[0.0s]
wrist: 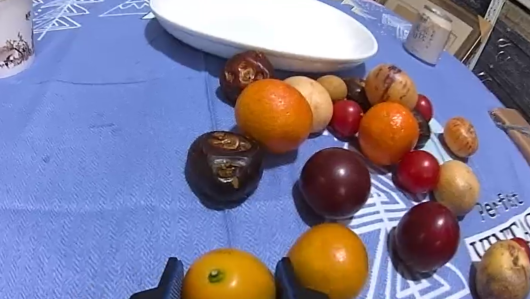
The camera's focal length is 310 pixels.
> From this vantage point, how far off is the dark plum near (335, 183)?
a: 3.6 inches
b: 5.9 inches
b
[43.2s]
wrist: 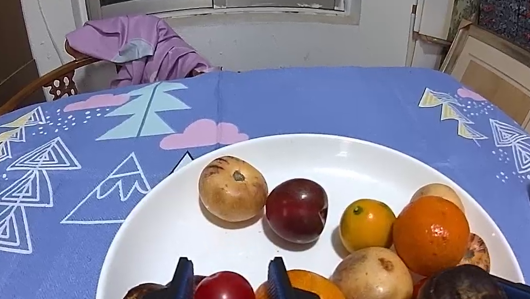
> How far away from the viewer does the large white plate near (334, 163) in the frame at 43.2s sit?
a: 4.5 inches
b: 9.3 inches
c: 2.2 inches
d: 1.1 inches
b
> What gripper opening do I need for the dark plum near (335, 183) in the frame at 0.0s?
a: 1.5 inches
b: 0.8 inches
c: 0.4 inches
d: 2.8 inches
a
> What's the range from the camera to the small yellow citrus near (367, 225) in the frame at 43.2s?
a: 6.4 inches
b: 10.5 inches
a
